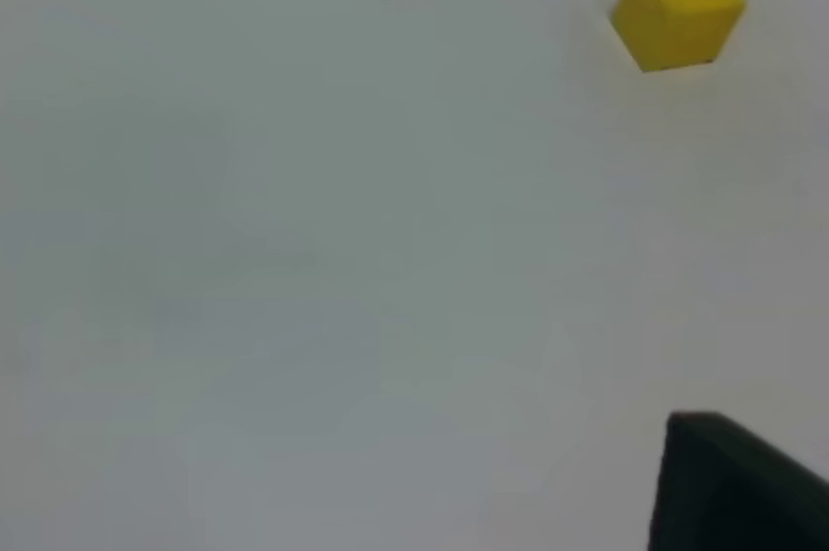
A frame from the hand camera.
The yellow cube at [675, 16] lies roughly 43 centimetres from the fingertips.
